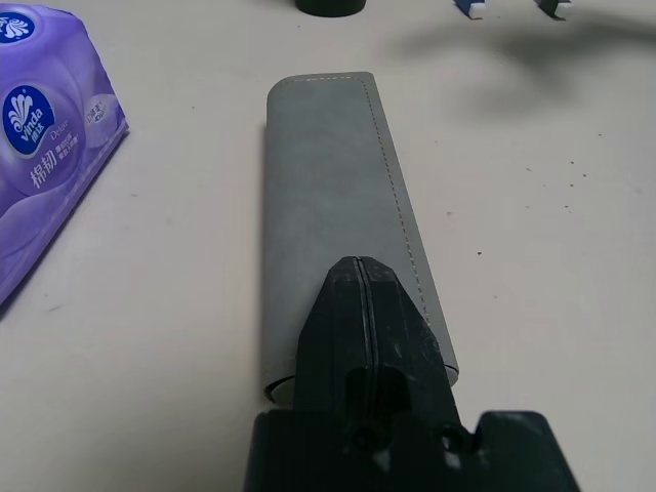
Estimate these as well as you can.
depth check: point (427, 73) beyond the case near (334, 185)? yep
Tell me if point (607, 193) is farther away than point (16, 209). yep
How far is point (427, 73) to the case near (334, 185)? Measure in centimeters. 16.4 centimeters
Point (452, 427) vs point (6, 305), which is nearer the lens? point (452, 427)
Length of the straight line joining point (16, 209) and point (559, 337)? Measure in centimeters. 20.5 centimeters
